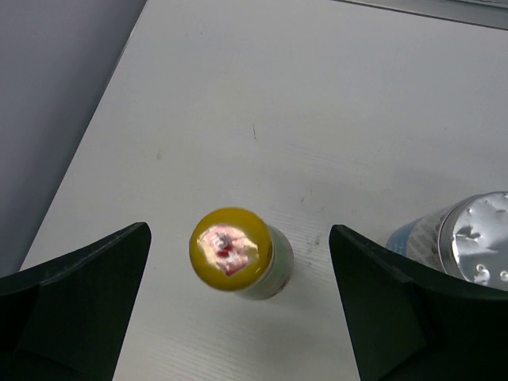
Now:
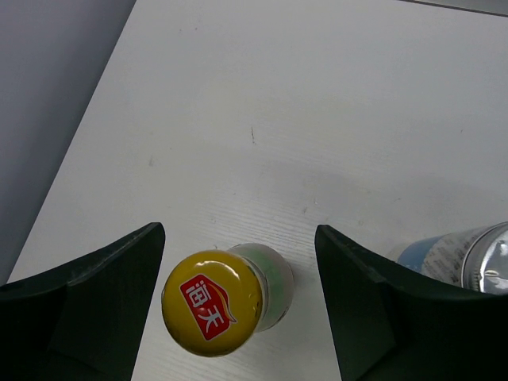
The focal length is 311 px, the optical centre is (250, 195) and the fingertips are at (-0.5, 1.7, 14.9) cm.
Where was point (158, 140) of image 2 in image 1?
[161, 139]
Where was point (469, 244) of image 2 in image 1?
[444, 217]
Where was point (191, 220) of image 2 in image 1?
[193, 212]
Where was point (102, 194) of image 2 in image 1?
[107, 194]
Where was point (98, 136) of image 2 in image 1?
[104, 138]
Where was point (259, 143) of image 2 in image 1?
[260, 138]
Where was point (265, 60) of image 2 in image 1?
[266, 64]
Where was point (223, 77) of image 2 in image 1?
[226, 78]
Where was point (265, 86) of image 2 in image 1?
[266, 88]
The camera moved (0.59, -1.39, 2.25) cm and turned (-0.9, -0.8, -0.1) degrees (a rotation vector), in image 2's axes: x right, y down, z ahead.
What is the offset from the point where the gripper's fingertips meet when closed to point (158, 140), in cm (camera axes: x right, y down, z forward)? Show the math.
Match in image 1: (161, 139)
Lens distortion: small
With the camera's turn undone = (161, 139) rotated by (0.9, 0.8, 0.1) degrees = (166, 134)
Shift in x = 166 - 158 = 8 px, too small to triangulate
Depth ≈ 32.3 cm
Right of the camera = (x - centre x) * depth / focal length = (158 - 250) * 32.3 / 311 = -9.6 cm
Down from the camera = (y - centre y) * depth / focal length = (140 - 195) * 32.3 / 311 = -5.7 cm
From the fingertips = (right, down, depth) - fingertips = (-9.6, -5.7, 32.3) - (-0.5, 1.7, 14.9) = (-9.1, -7.4, 17.4) cm
If I closed now, would that point be between the fingertips? no
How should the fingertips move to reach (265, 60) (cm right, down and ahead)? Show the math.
Match in image 1: (266, 64)
Lens distortion: small
With the camera's turn undone = (266, 64) rotated by (0.9, 0.8, 0.1) degrees = (271, 58)
Shift in x = 271 - 265 = 6 px, too small to triangulate
Depth ≈ 33.2 cm
Right of the camera = (x - centre x) * depth / focal length = (265 - 250) * 33.2 / 311 = 1.6 cm
Down from the camera = (y - centre y) * depth / focal length = (60 - 195) * 33.2 / 311 = -14.4 cm
From the fingertips = (right, down, depth) - fingertips = (1.6, -14.4, 33.2) - (-0.5, 1.7, 14.9) = (2.1, -16.1, 18.3) cm
If I closed now, would that point be between the fingertips? no
